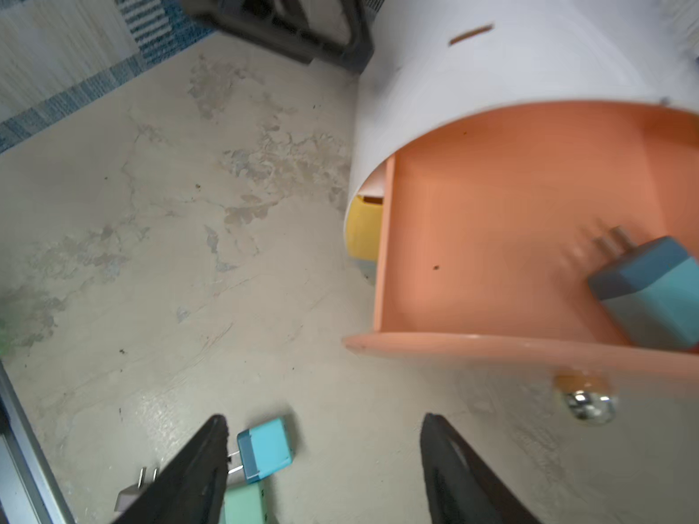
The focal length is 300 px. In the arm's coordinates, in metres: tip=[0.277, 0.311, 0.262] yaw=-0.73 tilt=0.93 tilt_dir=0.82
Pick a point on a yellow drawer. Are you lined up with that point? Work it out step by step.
Yellow drawer: pixel (362, 230)
Where the gripper would land if lowered straight down: (322, 428)
Error right in the picture: about 0.028 m
Error up in the picture: about 0.129 m
Picture right, in the arm's axes = (cos(yaw), sin(yaw)) = (cos(-0.73), sin(-0.73)) = (0.745, -0.667)
Picture up, in the arm's axes = (-sin(yaw), cos(yaw)) = (0.667, 0.745)
Move = error right * picture right + error up * picture up = 0.028 * (0.745, -0.667) + 0.129 * (0.667, 0.745) = (0.107, 0.077) m
New position = tip + move = (0.277, 0.311) + (0.107, 0.077) = (0.384, 0.388) m
Distance to move = sqrt(0.107^2 + 0.077^2) = 0.132 m
Lined up (within 0.02 m)? 0.132 >= 0.02, so no
